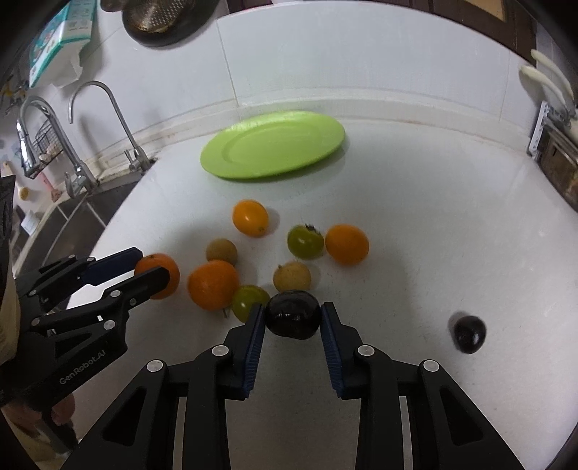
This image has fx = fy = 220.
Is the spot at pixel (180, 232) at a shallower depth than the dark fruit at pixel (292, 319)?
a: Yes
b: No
b
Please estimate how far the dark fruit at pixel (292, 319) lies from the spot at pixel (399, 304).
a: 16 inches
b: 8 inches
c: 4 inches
c
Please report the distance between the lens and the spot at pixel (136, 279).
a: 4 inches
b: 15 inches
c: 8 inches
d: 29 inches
a
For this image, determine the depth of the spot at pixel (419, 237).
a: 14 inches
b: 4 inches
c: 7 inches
c
